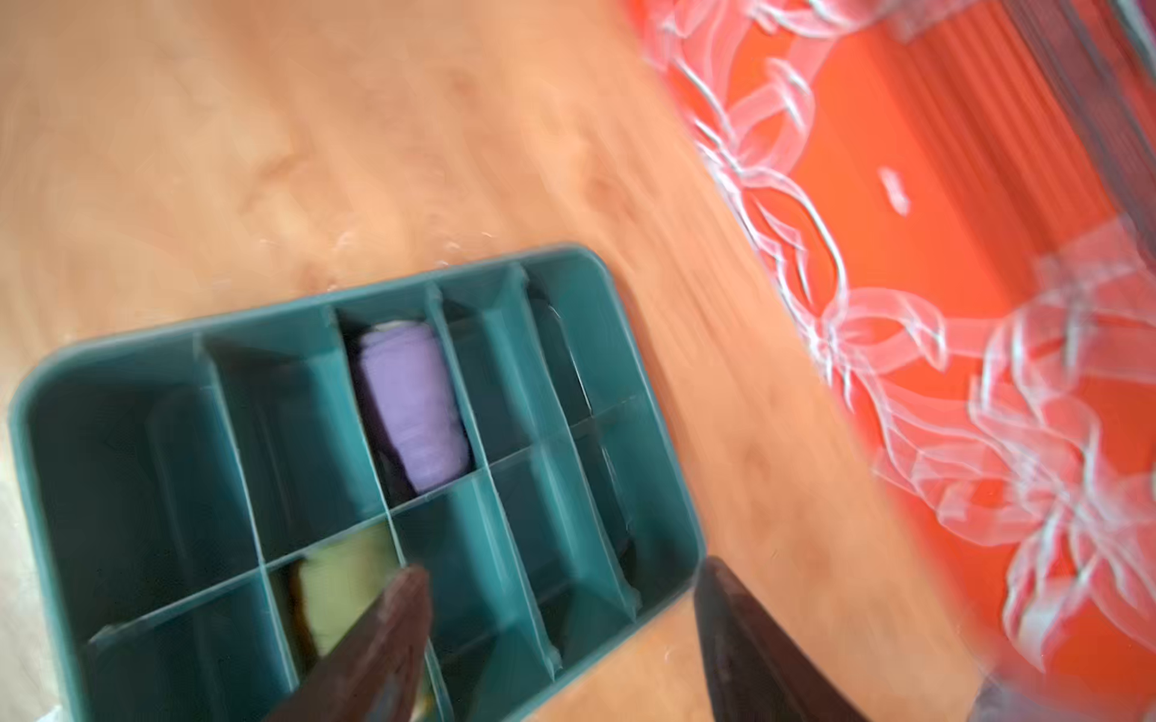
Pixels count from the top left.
Operator: What is the longest measurement of the purple roll at pixel (403, 364)?
Options: 10.3 cm | 4.8 cm
Robot: 10.3 cm
Operator: What depth would a depth sensor at the camera report for the purple roll at pixel (403, 364)?
Options: 37.9 cm | 17.7 cm | 25.9 cm
Robot: 25.9 cm
Operator: What's the camera's distance to the teal divided tray at pixel (198, 462)?
Options: 14.4 cm | 8.2 cm | 25.4 cm
Robot: 25.4 cm
